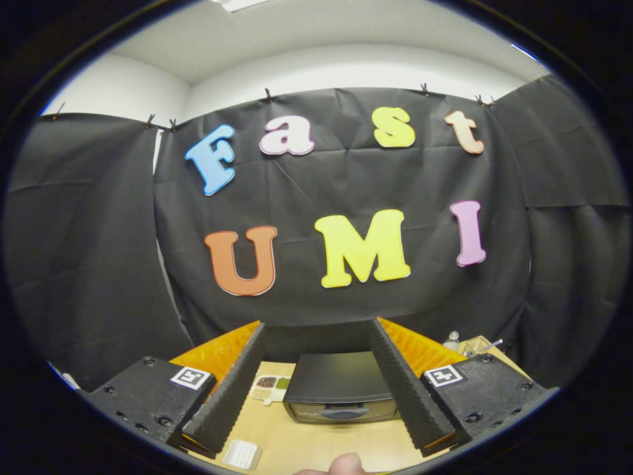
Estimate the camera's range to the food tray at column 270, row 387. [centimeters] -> around 57.2 cm
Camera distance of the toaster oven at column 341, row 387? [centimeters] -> around 39.5 cm
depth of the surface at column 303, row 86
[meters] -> around 0.913 m
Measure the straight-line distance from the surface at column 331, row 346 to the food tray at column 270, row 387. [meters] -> around 0.325 m
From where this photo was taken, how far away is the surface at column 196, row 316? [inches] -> around 31.9 in
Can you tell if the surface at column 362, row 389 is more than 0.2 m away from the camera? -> yes
